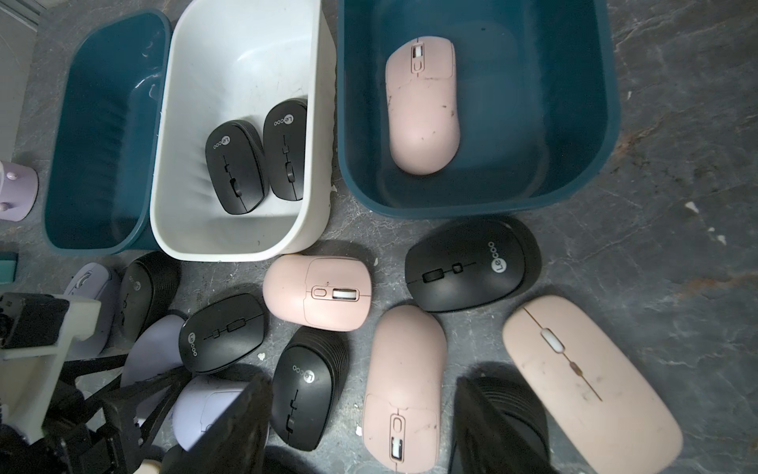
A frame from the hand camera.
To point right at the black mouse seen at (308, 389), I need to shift 4.7 cm left and 10.9 cm down.
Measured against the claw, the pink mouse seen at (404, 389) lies right.
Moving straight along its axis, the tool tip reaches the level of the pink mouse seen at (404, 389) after 6.0 cm.
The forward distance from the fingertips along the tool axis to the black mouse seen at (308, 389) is 7.7 cm.
